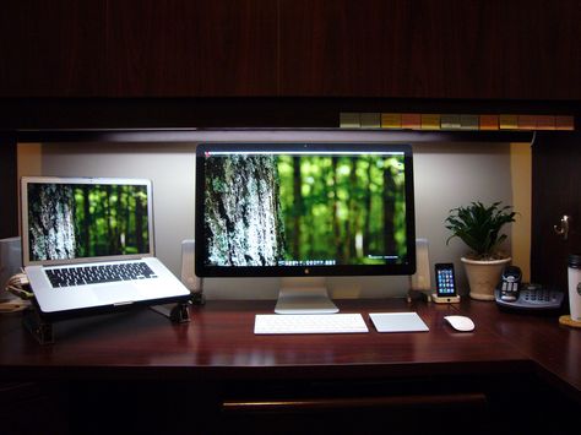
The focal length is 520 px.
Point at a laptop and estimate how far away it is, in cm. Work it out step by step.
Position in the image: (92, 245)
Edge pixels: (21, 194), (180, 300)
Size in pixels = √((180 − 21)² + (300 − 194)²) = 191 px
Real size ≈ 51.2 cm
Depth = focal length × real size ÷ size in pixels = 520 × 51.2 ÷ 191 = 139.4 cm
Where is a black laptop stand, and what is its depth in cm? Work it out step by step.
Position in the image: (48, 325)
Edge pixels: (25, 326), (189, 311)
Size in pixels = √((189 − 25)² + (326 − 311)²) = 165 px
Real size ≈ 39.8 cm
Depth = focal length × real size ÷ size in pixels = 520 × 39.8 ÷ 165 = 125.4 cm
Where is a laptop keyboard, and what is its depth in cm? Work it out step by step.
Position in the image: (98, 273)
Edge pixels: (48, 277), (152, 271)
Size in pixels = √((152 − 48)² + (277 − 271)²) = 104 px
Real size ≈ 27.4 cm
Depth = focal length × real size ÷ size in pixels = 520 × 27.4 ÷ 104 = 137.0 cm
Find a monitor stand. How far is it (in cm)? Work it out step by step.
Position in the image: (304, 297)
Edge pixels: (278, 294), (330, 299)
Size in pixels = √((330 − 278)² + (299 − 294)²) = 52 px
Real size ≈ 14.8 cm
Depth = focal length × real size ÷ size in pixels = 520 × 14.8 ÷ 52 = 148.0 cm
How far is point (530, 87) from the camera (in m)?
1.348
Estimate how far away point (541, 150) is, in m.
1.555
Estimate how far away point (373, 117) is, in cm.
136.2
